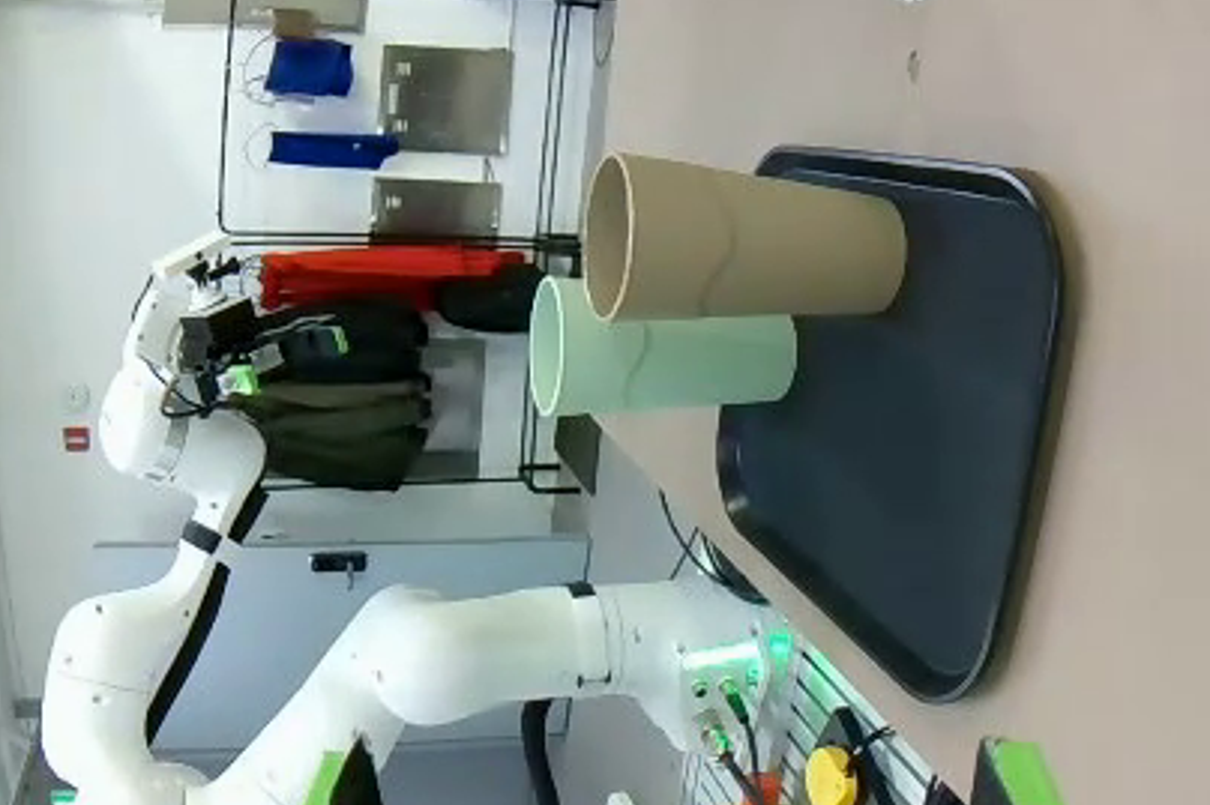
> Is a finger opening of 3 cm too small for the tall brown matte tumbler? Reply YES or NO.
YES
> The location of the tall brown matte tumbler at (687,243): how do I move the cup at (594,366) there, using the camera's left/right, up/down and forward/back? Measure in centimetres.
Right by 5.0 cm, then up by 4.5 cm, then back by 12.6 cm
